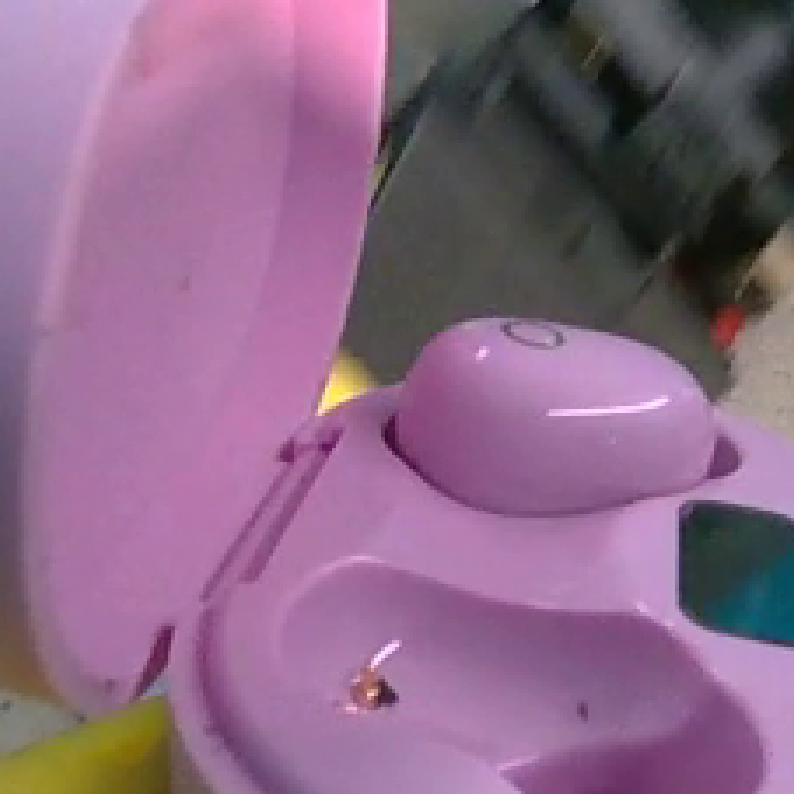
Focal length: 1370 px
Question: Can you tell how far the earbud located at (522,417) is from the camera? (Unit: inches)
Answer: 3.2 in or so.

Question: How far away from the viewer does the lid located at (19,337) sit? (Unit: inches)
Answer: About 1.9 in from the camera.

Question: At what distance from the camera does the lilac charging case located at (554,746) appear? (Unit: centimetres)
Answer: 6.8 cm or so.

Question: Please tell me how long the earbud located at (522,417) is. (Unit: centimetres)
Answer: Estimated 2.0 cm.

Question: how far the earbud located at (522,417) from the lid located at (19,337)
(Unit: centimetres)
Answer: My estimate is 3.8 cm.

